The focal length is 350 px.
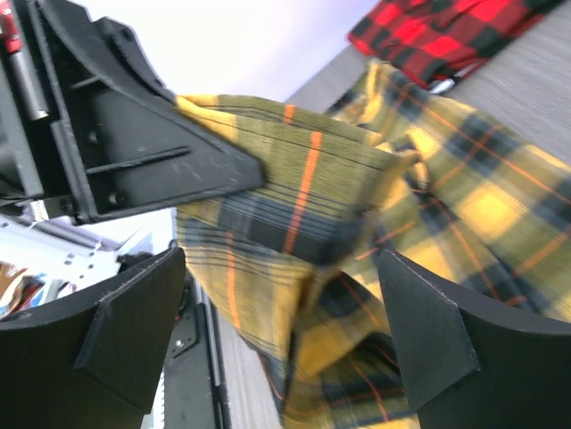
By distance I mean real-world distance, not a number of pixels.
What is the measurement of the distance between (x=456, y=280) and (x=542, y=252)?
3.03 inches

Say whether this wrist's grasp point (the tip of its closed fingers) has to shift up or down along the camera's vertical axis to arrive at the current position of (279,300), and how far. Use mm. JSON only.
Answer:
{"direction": "down", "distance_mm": 24}

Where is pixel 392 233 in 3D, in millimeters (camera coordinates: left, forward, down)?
(-126, 419, 23)

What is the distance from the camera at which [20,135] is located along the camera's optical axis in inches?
5.93

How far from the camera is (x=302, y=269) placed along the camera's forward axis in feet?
0.518

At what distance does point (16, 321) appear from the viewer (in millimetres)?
69

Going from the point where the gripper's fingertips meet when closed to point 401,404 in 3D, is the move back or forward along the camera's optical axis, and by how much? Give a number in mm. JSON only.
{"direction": "forward", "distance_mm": 115}

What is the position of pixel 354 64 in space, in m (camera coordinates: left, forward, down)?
(-0.124, 0.635, -0.272)

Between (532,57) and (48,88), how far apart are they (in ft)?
1.661

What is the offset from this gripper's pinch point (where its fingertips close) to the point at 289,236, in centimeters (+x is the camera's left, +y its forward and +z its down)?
(-0.4, 0.6, -0.8)

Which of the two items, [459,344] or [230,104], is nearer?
[459,344]

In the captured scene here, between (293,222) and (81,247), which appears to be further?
(81,247)

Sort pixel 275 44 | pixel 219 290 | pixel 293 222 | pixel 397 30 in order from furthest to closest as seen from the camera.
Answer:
pixel 275 44
pixel 397 30
pixel 219 290
pixel 293 222

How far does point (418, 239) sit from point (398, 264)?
0.936ft

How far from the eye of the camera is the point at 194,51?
63.3cm

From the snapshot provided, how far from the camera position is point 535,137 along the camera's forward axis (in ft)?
1.242

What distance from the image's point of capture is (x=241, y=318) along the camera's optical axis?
18.9cm

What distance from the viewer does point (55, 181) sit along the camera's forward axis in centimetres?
15.9

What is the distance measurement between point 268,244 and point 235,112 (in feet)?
0.200

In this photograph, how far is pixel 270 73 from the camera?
69.5cm

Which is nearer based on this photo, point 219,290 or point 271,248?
point 271,248

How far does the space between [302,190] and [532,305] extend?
0.266 metres

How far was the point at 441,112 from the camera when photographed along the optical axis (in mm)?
441

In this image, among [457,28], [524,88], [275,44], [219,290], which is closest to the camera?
[219,290]

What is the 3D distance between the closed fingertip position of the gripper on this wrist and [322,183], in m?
0.036

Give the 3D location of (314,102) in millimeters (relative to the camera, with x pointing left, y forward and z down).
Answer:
(-52, 662, -212)

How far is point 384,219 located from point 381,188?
0.974 ft
